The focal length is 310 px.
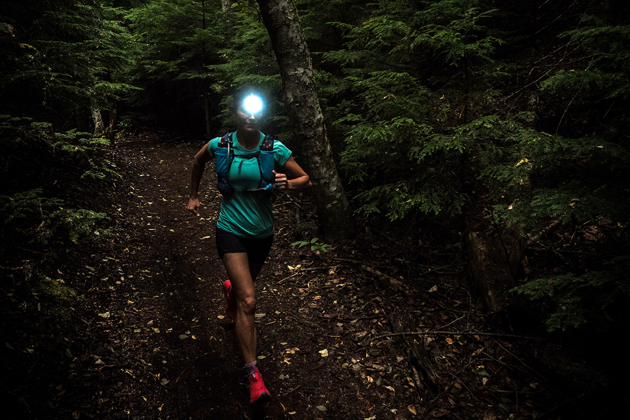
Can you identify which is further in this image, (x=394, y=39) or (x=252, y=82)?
(x=252, y=82)

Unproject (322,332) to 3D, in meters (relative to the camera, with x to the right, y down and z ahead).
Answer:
(0.11, 1.71, 4.38)

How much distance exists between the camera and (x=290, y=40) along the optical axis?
16.4 ft

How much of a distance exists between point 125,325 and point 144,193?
16.1 feet

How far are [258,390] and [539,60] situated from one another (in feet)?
21.0

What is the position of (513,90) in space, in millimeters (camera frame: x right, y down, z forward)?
(3215, -1932, 5074)

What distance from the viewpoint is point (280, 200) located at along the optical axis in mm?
7996

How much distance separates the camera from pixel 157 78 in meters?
12.8

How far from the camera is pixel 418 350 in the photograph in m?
3.86

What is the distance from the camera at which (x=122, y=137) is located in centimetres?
1449

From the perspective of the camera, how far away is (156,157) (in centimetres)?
1166

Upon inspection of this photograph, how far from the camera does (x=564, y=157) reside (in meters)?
2.82

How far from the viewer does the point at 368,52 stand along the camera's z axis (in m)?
5.62

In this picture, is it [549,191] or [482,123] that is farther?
[482,123]

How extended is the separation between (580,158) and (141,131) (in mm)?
16972

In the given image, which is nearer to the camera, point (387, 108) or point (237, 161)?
point (237, 161)

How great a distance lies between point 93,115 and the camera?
492 inches

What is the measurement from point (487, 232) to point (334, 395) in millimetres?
3136

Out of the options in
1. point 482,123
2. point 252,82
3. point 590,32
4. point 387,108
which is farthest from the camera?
point 252,82

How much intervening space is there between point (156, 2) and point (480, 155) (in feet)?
44.4

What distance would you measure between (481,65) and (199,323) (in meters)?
5.58

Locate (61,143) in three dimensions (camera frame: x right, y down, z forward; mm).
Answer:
(-4224, -1105, 5219)

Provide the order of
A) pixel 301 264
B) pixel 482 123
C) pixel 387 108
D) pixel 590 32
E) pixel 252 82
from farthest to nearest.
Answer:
pixel 252 82, pixel 301 264, pixel 387 108, pixel 482 123, pixel 590 32
